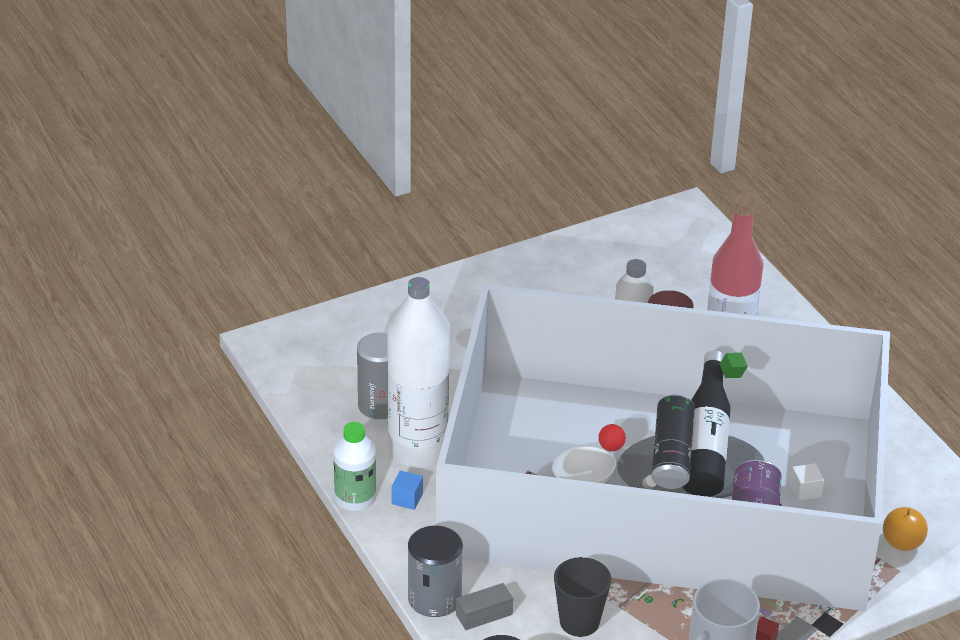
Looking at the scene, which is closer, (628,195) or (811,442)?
(811,442)

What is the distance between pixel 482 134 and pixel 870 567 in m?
2.266

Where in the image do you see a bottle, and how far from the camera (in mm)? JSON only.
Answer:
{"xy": [418, 378], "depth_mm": 3310}

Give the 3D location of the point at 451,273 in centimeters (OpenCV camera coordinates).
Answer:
(-4.6, -7.5, 376.8)

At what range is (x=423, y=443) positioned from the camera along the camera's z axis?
11.127 feet

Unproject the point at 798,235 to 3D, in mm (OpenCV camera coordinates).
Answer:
(676, -179, 4984)

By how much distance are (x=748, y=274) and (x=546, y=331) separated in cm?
31.2

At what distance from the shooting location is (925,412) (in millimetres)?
4563

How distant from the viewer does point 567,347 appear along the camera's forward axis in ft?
11.552

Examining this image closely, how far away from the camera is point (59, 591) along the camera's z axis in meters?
4.156

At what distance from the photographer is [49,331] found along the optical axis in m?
4.696

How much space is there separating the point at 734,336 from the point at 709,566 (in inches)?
15.74

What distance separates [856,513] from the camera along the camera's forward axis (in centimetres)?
336.4

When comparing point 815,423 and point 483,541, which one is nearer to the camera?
point 483,541

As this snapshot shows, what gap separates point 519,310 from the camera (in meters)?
3.490

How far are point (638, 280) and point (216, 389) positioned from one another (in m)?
1.271

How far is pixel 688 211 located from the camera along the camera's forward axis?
12.816 feet

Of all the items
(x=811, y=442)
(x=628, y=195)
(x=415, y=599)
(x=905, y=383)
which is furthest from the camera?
(x=628, y=195)
